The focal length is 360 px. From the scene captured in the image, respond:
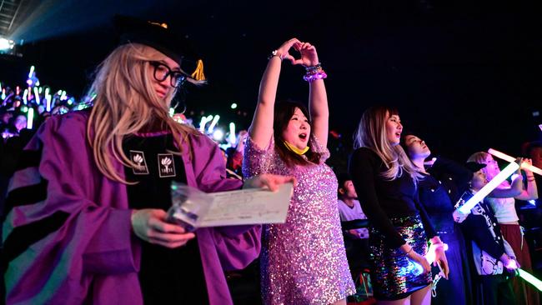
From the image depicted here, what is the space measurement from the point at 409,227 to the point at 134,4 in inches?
332

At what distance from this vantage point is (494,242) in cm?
372

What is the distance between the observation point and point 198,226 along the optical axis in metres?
0.90

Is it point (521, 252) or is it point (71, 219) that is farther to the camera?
point (521, 252)

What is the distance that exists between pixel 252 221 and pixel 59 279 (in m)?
0.60

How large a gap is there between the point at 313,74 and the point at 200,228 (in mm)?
1671

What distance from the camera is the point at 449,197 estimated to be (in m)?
3.86

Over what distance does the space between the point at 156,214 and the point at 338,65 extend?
8.35 metres

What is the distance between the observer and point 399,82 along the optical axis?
8.82m

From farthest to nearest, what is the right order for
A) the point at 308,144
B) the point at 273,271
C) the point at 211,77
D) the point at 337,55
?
the point at 211,77 → the point at 337,55 → the point at 308,144 → the point at 273,271

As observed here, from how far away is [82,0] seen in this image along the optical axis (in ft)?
32.3

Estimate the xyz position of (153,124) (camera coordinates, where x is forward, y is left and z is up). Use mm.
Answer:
(1448, 472, 112)

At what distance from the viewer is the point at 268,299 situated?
2066 millimetres

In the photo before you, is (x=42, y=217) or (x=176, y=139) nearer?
(x=42, y=217)

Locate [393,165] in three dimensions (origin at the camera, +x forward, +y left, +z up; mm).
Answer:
(2812, -955, -100)

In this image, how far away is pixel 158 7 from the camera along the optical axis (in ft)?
27.7

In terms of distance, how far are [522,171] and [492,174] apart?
4.50ft

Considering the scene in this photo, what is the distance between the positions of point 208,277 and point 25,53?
53.8ft

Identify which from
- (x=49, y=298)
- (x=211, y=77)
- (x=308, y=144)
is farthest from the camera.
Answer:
(x=211, y=77)

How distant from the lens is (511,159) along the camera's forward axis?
4.49 metres

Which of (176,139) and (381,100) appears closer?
(176,139)

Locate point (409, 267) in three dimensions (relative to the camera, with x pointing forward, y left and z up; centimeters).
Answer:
(262, -100, -83)

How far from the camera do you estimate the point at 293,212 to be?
214cm
